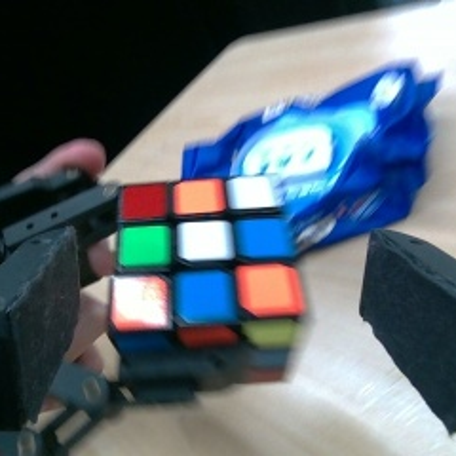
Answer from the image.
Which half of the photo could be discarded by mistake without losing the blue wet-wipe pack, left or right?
left
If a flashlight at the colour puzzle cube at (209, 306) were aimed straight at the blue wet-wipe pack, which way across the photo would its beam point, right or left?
right
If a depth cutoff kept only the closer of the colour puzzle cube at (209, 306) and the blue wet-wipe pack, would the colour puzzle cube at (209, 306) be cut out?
no
